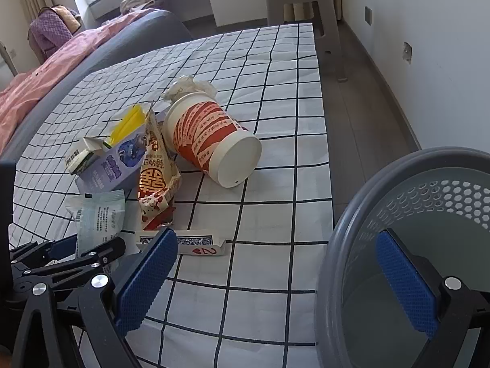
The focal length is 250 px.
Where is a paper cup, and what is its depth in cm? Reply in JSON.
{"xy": [199, 131], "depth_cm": 20.5}
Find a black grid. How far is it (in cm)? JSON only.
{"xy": [224, 339], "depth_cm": 13.8}
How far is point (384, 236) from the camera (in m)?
0.10
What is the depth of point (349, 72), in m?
1.17
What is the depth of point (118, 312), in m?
0.06
